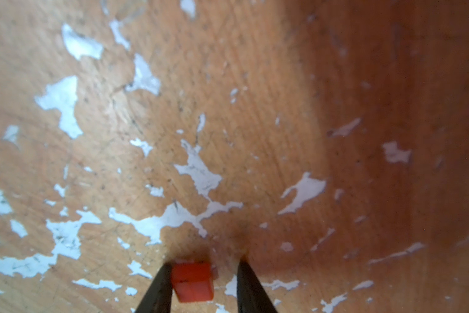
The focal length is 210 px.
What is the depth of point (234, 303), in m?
0.111
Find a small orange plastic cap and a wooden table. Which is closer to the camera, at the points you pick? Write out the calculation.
Small orange plastic cap: pixel (192, 281), depth ≈ 8.9 cm
Wooden table: pixel (332, 104), depth ≈ 5.8 cm
Comparison: 5.8 < 8.9
Answer: wooden table
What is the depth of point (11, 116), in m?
0.060
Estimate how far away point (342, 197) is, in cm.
7.5
